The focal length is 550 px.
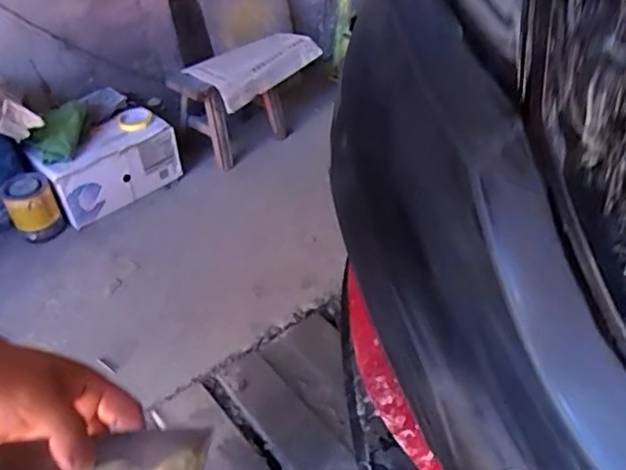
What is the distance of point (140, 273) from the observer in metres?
1.283

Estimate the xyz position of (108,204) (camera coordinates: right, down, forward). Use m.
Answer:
(-0.542, -0.081, 1.455)

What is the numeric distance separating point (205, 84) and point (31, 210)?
53.3 centimetres

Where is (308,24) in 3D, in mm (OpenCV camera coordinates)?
(-15, -779, 2031)

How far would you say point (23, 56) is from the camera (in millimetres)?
1466

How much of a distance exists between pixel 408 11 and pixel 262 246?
3.298 feet

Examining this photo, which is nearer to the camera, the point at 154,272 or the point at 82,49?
the point at 154,272

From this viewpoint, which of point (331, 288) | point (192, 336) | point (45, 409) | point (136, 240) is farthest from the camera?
point (136, 240)

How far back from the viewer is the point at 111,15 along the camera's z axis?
5.018ft

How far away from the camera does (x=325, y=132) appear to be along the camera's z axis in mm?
1650

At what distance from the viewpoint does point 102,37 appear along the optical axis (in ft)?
5.041

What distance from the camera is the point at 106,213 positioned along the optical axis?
1.473 m

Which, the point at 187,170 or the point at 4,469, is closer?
the point at 4,469

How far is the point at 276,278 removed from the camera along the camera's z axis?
1.279 meters

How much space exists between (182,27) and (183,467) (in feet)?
5.263

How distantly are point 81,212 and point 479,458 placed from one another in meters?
1.272

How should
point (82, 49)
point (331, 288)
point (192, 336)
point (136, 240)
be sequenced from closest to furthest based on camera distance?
point (192, 336) < point (331, 288) < point (136, 240) < point (82, 49)

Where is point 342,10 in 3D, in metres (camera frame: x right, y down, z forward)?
(0.098, -0.740, 1.808)

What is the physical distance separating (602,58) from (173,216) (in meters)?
1.298

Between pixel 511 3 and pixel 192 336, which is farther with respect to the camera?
pixel 192 336

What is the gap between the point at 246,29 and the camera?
5.881 feet

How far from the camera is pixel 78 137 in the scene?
1.372m

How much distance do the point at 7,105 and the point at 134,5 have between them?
52.7cm
